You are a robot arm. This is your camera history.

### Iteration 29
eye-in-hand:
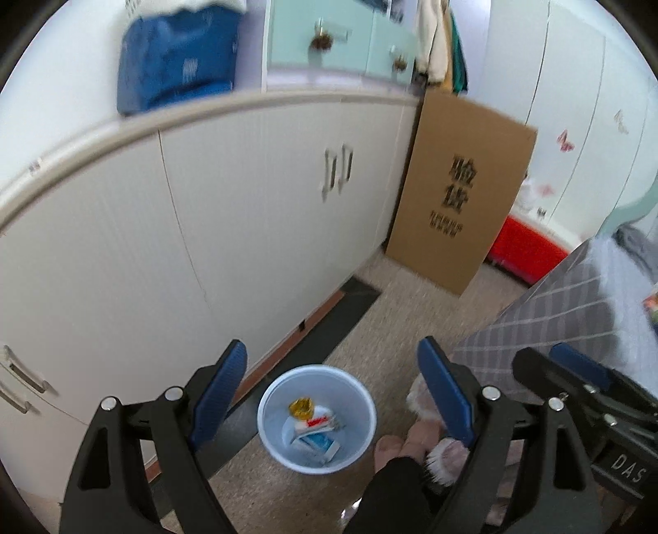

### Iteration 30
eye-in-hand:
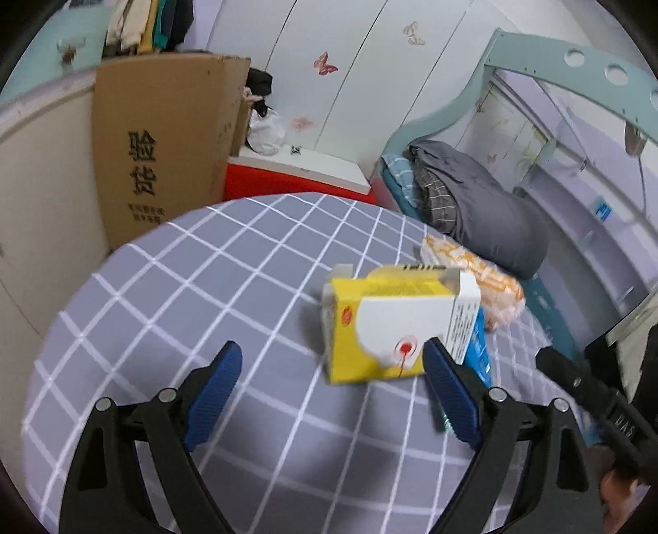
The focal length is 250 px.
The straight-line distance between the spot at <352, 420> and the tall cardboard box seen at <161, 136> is 77.5 centimetres.
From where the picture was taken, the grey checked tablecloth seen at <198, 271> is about 15.6 centimetres away.
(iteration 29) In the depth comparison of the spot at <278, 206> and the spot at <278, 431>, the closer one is the spot at <278, 206>.
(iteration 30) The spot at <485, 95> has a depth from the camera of 102.7 centimetres.
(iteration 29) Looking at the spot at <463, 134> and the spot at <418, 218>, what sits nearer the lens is the spot at <463, 134>.
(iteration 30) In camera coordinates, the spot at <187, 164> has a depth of 60.0 centimetres.
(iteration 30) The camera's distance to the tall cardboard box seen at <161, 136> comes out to 50.9 centimetres.
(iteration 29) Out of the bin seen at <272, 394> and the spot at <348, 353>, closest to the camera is the bin seen at <272, 394>.
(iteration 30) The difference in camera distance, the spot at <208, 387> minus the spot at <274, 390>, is -4.8 centimetres.
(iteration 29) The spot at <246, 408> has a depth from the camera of 69.5 centimetres.
